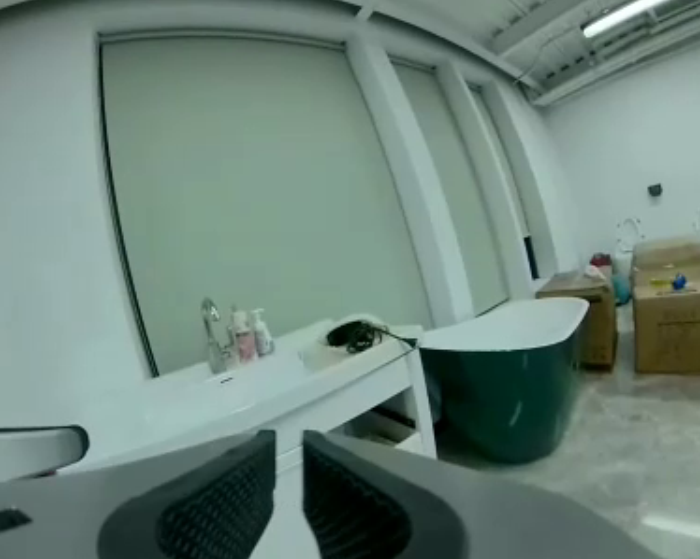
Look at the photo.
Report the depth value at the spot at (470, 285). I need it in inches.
83.5

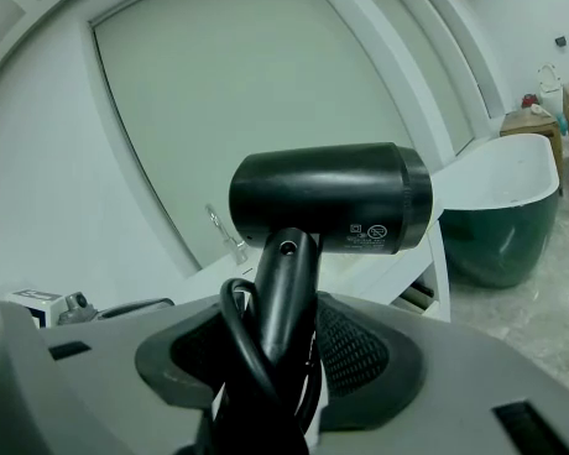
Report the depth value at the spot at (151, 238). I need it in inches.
26.6

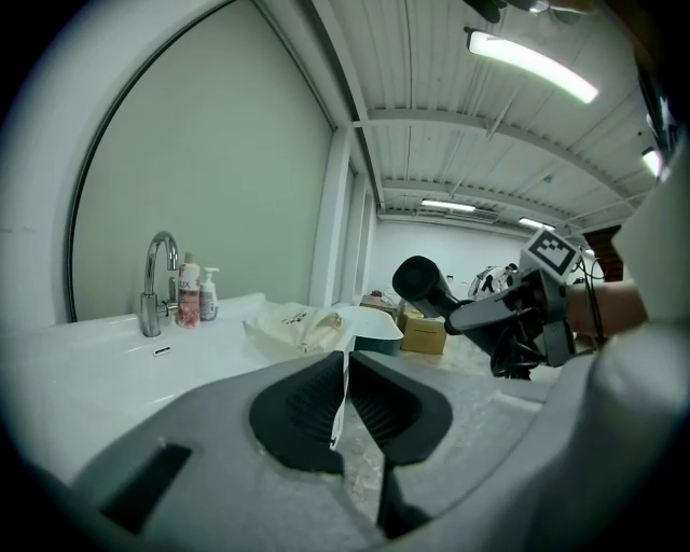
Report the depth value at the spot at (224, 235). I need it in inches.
25.8

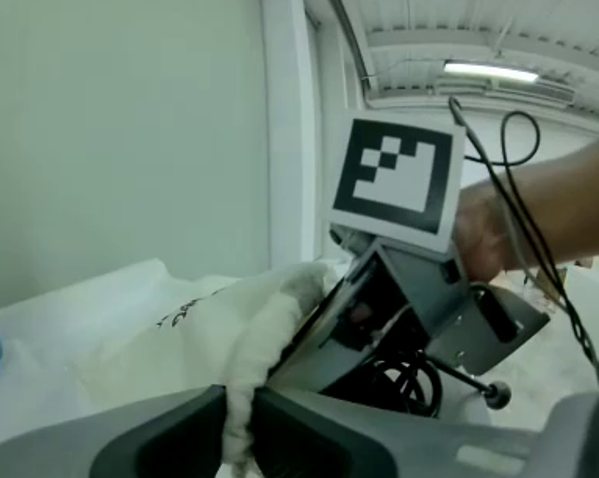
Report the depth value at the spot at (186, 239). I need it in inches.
26.1

